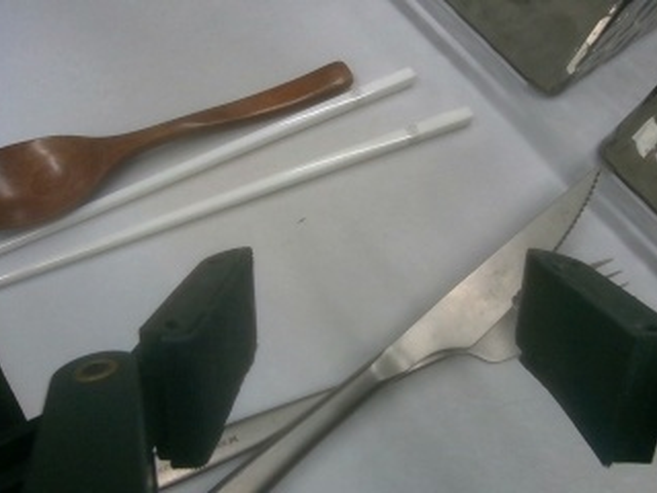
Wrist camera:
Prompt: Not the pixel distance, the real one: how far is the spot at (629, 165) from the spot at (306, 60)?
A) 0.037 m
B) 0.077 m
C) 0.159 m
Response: C) 0.159 m

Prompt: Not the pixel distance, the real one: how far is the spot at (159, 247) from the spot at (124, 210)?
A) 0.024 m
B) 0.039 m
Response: A) 0.024 m

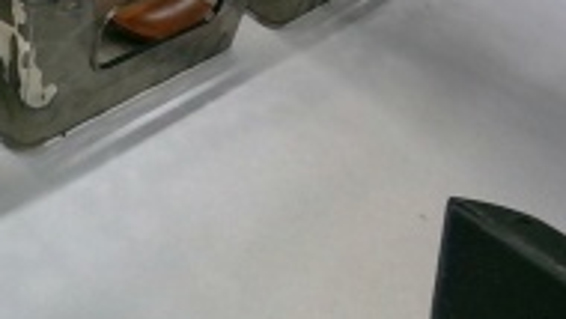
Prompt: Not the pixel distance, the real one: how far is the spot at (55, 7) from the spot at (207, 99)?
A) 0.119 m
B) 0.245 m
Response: A) 0.119 m

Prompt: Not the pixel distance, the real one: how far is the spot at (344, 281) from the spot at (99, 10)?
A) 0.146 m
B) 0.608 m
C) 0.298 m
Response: A) 0.146 m

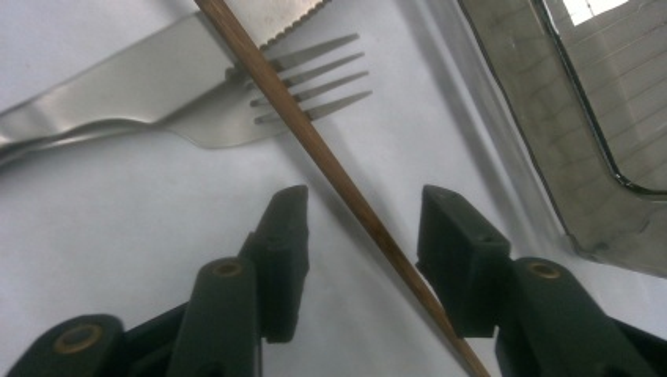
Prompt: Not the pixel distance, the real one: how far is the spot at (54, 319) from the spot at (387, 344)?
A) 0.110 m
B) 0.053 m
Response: A) 0.110 m

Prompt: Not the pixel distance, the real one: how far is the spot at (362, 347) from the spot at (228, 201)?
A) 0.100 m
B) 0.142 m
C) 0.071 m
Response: C) 0.071 m

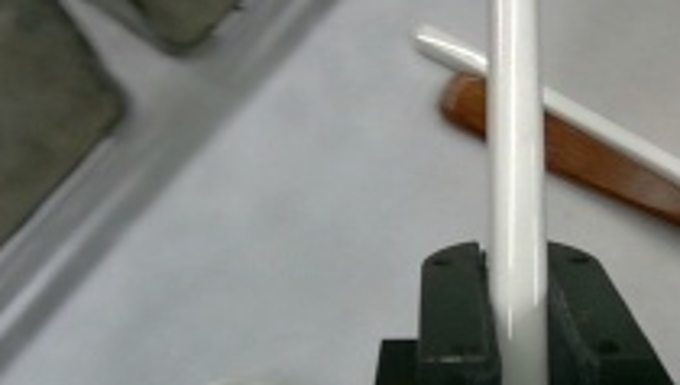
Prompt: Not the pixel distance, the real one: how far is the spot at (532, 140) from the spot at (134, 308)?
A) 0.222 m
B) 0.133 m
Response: B) 0.133 m

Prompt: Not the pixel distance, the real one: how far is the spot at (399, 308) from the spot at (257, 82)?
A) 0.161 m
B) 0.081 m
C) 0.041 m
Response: B) 0.081 m

